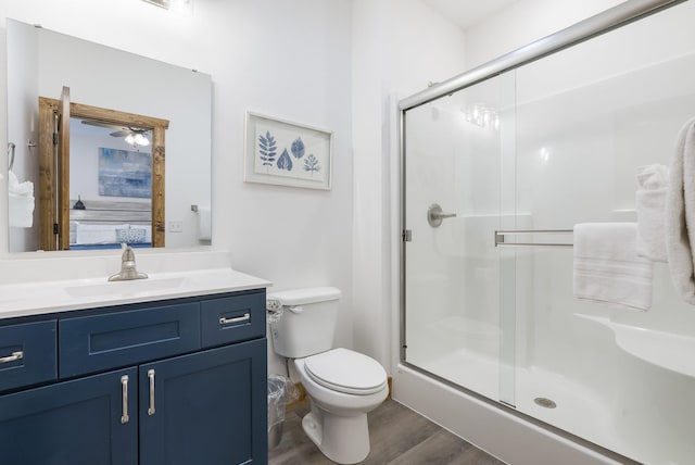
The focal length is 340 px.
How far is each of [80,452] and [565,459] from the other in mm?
1697

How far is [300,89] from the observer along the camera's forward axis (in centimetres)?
202

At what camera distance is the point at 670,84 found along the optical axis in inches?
65.4

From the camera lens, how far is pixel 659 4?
3.82ft

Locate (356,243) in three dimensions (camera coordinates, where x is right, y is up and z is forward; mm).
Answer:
(61, -76, 2262)

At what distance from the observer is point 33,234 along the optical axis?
131 centimetres

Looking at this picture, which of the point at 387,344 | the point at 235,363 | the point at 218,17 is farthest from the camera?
the point at 387,344

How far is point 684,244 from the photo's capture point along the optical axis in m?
0.71

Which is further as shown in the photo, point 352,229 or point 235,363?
point 352,229

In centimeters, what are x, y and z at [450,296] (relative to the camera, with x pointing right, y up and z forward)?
(67, -41, 221)

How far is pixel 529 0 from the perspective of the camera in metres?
2.32

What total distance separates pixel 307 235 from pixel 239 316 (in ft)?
2.80

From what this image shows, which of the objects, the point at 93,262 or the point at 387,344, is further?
the point at 387,344

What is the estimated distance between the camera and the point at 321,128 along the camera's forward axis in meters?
2.09

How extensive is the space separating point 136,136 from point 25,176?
42cm

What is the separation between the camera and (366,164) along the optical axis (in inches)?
85.6

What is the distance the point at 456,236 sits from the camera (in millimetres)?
2141

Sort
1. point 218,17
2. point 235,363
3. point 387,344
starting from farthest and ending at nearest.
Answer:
point 387,344 → point 218,17 → point 235,363

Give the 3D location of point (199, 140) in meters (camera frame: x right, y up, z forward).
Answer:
(-0.72, 0.45, 1.66)

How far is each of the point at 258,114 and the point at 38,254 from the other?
1.15 metres

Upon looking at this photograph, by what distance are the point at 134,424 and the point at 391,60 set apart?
220 cm

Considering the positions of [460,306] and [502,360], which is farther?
[460,306]

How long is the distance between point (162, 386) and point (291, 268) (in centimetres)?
96
